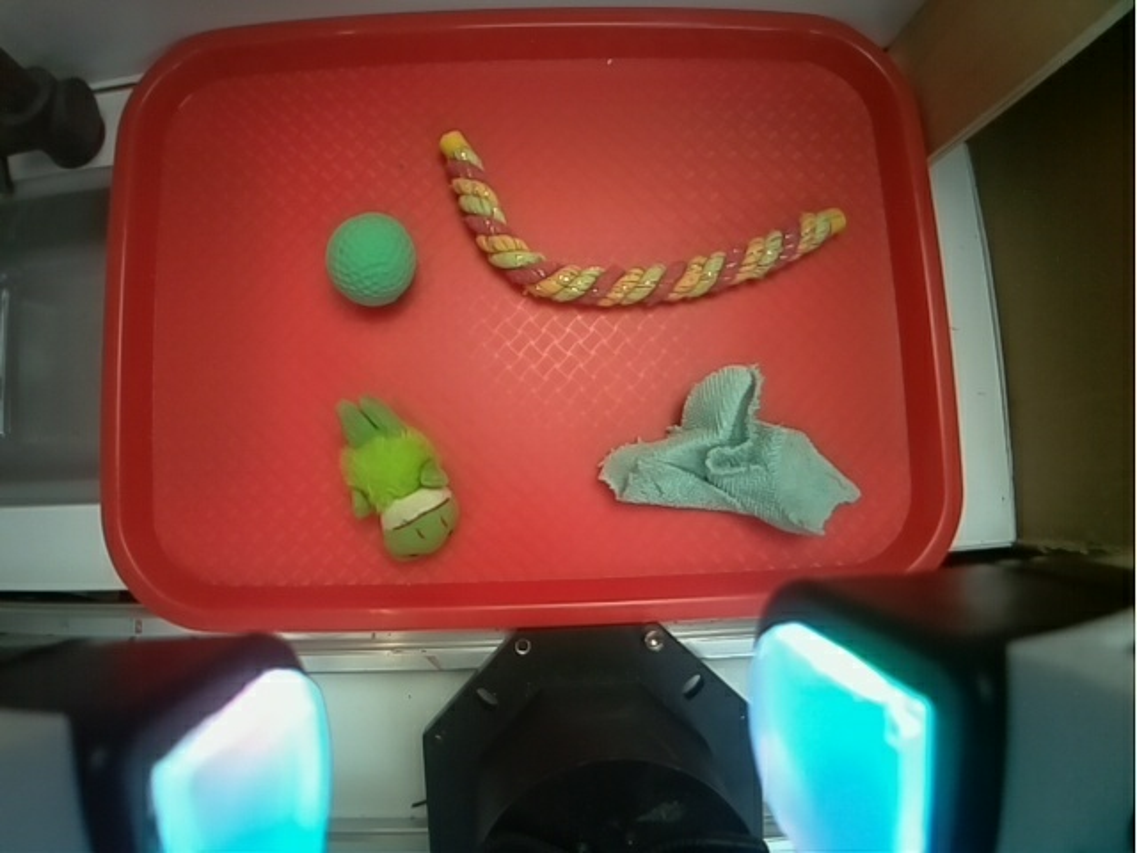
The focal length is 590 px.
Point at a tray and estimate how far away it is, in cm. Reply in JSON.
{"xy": [162, 553], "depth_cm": 26.8}
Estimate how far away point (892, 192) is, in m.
0.284
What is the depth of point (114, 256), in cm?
27.0
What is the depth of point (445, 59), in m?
0.291
